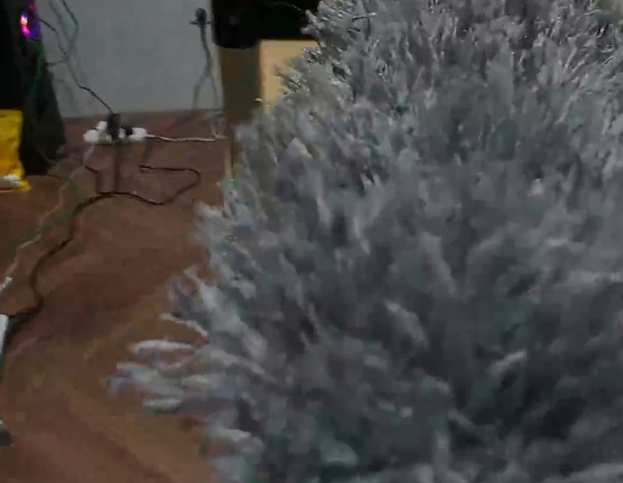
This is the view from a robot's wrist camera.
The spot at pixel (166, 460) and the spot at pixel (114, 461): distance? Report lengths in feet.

0.3

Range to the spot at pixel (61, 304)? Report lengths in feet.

5.0

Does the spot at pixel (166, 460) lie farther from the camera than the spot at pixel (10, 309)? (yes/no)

no

